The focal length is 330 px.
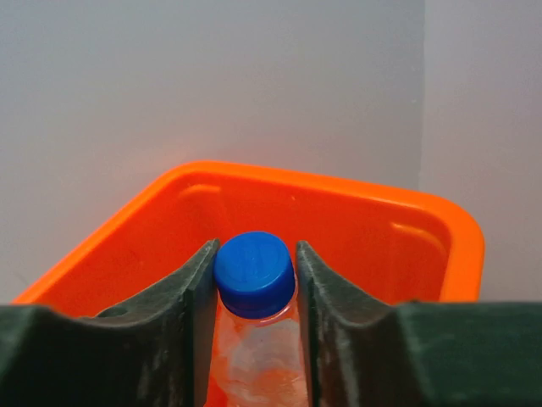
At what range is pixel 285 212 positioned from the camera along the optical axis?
0.32m

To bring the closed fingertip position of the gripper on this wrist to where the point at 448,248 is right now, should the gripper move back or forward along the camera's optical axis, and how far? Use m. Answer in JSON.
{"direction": "forward", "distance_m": 0.071}

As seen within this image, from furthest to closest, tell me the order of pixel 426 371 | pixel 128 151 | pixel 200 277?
1. pixel 128 151
2. pixel 200 277
3. pixel 426 371

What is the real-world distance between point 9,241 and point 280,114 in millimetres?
315

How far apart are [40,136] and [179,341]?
1.012ft

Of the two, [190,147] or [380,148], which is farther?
[380,148]

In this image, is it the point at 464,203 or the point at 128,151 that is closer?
the point at 128,151

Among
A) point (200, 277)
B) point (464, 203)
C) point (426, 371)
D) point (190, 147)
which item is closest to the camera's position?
point (426, 371)

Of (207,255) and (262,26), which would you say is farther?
(262,26)

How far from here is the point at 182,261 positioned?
1.199 ft

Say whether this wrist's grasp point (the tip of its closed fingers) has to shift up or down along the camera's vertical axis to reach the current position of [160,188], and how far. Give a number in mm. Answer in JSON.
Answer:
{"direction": "up", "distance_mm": 37}

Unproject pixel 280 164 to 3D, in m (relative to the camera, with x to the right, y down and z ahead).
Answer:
(0.009, -0.051, 0.414)

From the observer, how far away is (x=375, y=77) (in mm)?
403

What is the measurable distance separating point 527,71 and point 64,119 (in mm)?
430

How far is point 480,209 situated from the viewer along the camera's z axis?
430mm

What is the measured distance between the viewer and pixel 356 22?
357 millimetres

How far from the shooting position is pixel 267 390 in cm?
15.4

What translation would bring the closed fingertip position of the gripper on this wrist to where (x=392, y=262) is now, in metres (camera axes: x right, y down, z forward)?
(0.106, 0.028, 0.131)

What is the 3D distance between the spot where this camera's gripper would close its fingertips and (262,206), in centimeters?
18.0

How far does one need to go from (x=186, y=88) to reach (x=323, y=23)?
15.9 cm

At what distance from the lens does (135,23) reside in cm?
28.2

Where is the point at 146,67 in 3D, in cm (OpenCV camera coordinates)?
(-11.8, -12.8, 30.4)

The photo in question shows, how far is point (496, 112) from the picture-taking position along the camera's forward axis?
0.35 metres

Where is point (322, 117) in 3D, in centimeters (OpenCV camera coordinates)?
(5.9, -10.7, 40.3)

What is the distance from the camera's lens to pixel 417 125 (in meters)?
0.47

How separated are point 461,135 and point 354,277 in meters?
0.24

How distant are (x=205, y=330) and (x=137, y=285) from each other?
24.9 cm
